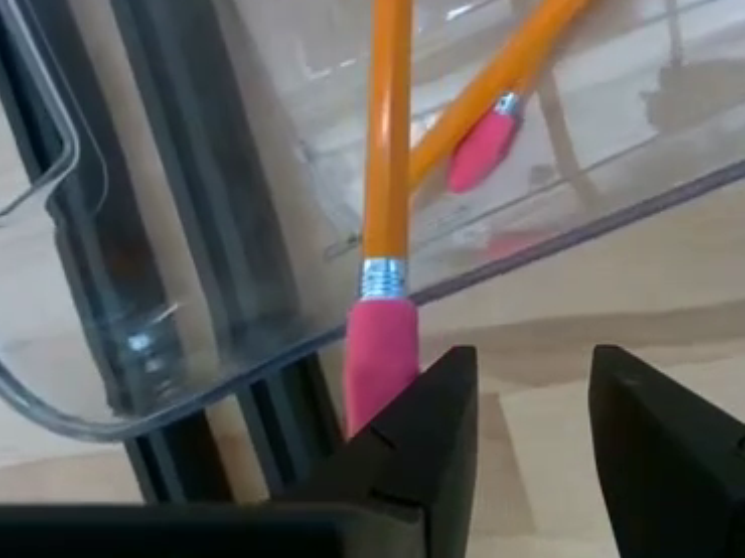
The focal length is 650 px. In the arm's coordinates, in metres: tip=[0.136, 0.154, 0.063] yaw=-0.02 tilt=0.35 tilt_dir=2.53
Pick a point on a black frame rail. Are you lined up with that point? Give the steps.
Black frame rail: at (168, 168)
Going straight down, the gripper lands at: (591, 300)
Gap right in the image ≈ -0.127 m
Gap up in the image ≈ 0.037 m
Image right, in the arm's axes = (cos(yaw), sin(yaw)) = (cos(-0.02), sin(-0.02)) = (1.000, -0.020)
Image up, in the arm's axes = (-sin(yaw), cos(yaw)) = (0.020, 1.000)
Move = gap right × image right + gap up × image up = -0.127 × (1.000, -0.020) + 0.037 × (0.020, 1.000) = (-0.126, 0.040) m
Goal = tip + move = (0.136, 0.154) + (-0.126, 0.040) = (0.010, 0.194) m
Length of the move = √((-0.126)² + 0.040²) = 0.132 m
Lined up (within 0.02 m)? 0.132 ≥ 0.02, so no
